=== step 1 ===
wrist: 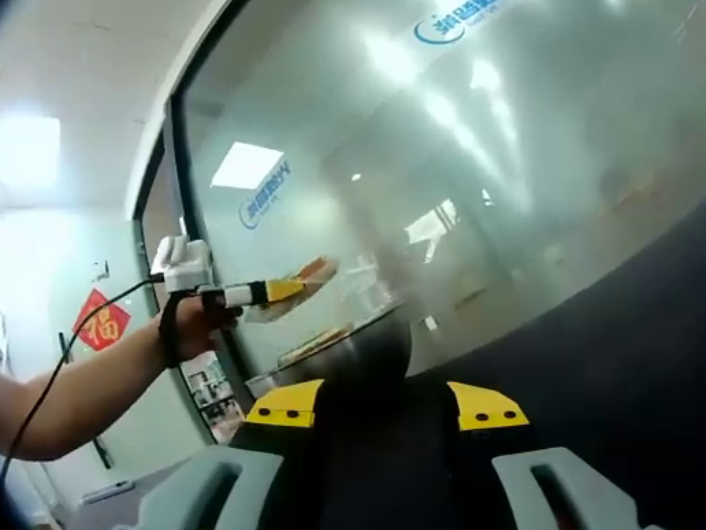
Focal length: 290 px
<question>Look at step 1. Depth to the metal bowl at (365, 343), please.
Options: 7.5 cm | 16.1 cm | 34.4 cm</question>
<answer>34.4 cm</answer>
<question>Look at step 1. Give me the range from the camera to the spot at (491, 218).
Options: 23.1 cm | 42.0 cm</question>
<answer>42.0 cm</answer>
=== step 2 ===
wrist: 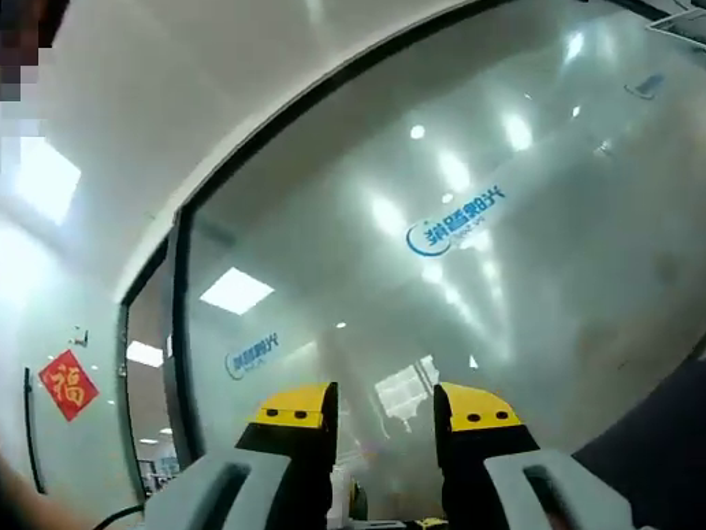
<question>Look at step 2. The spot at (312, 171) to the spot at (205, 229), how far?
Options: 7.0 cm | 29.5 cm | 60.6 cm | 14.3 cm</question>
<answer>60.6 cm</answer>
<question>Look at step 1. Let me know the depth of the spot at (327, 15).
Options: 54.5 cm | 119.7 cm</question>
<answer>54.5 cm</answer>
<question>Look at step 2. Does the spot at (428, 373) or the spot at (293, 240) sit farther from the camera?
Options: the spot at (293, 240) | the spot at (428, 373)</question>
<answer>the spot at (293, 240)</answer>
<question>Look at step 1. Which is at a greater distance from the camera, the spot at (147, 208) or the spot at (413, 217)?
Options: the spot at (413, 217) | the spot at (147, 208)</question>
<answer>the spot at (147, 208)</answer>
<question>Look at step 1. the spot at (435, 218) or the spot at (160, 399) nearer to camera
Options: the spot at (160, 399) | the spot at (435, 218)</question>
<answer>the spot at (435, 218)</answer>
